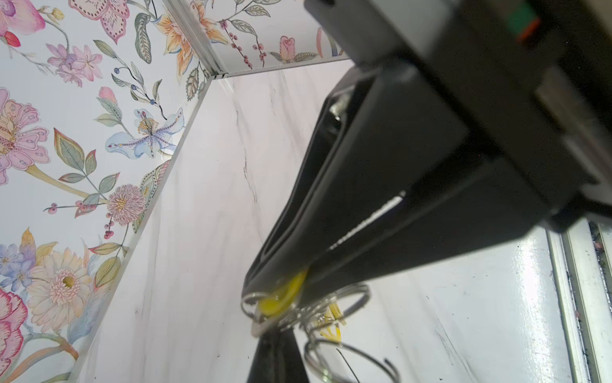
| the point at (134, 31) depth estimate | 58.1 centimeters. |
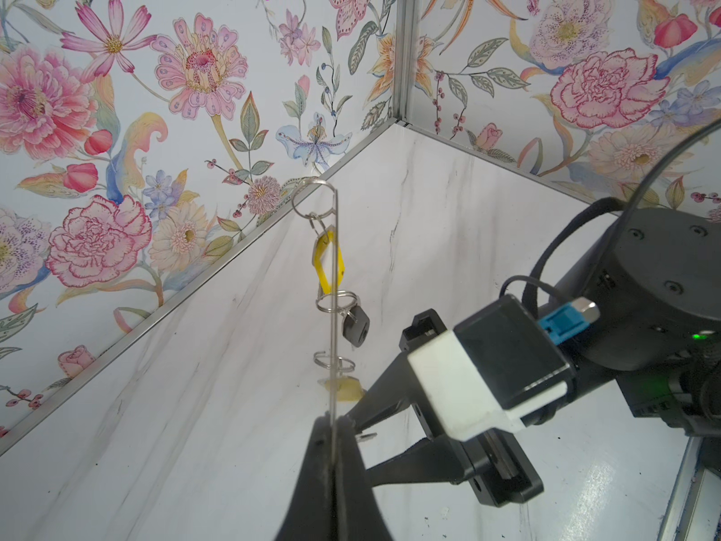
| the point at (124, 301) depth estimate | 52.4 centimeters. |
